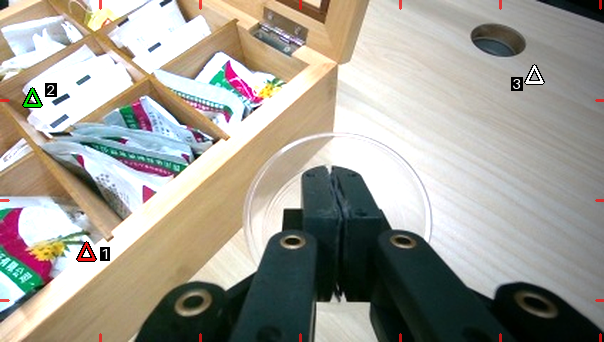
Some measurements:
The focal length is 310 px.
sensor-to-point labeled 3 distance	27.6 cm.
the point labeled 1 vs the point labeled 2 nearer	The point labeled 1.
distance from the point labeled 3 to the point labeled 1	36.0 cm.
